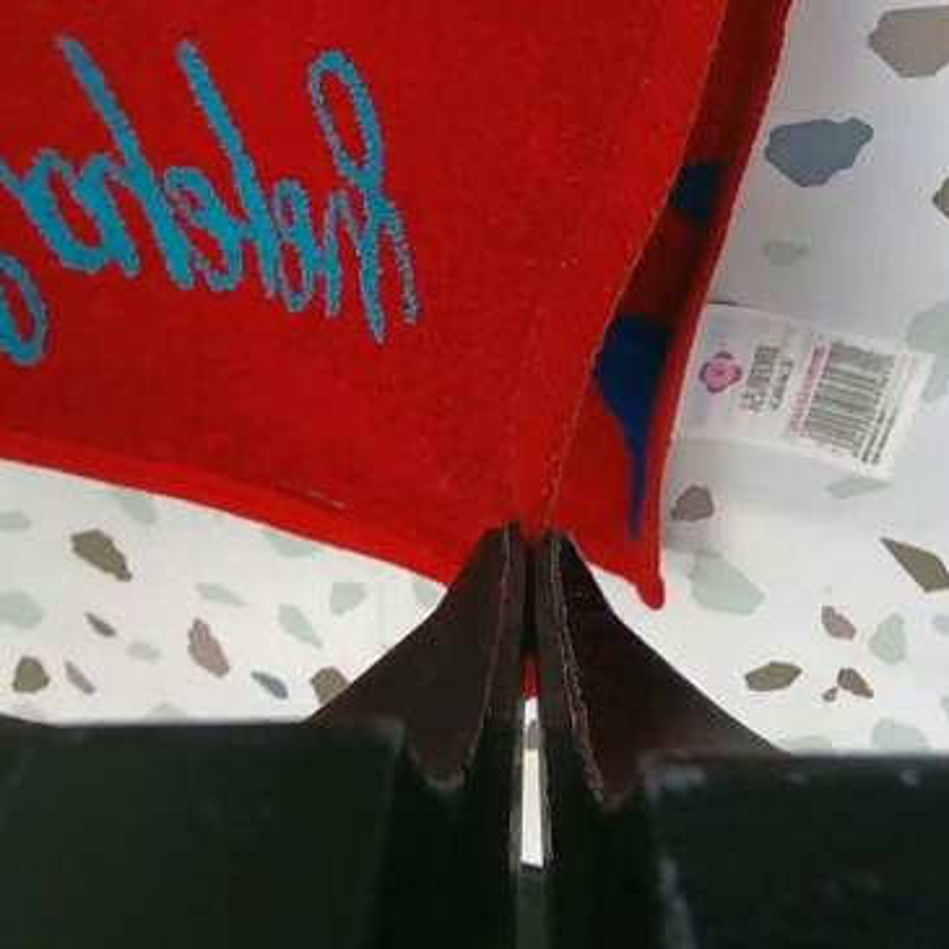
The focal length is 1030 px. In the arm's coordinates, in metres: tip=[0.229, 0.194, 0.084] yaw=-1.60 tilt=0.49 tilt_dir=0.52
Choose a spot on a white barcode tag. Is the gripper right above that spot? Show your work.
White barcode tag: at (783, 383)
Going straight down, the gripper lands at: (623, 374)
Gap right in the image ≈ 0.032 m
Gap up in the image ≈ -0.003 m
Image right, in the arm's axes = (cos(yaw), sin(yaw)) = (cos(-1.60), sin(-1.60)) = (-0.029, -1.000)
Image up, in the arm's axes = (-sin(yaw), cos(yaw)) = (1.000, -0.029)
Move = gap right × image right + gap up × image up = 0.032 × (-0.029, -1.000) + (-0.003) × (1.000, -0.029) = (-0.004, -0.032) m
Goal = tip + move = (0.229, 0.194) + (-0.004, -0.032) = (0.225, 0.162) m
Length of the move = √((-0.004)² + (-0.032)²) = 0.032 m
Lined up (within 0.02 m)? 0.032 ≥ 0.02, so no
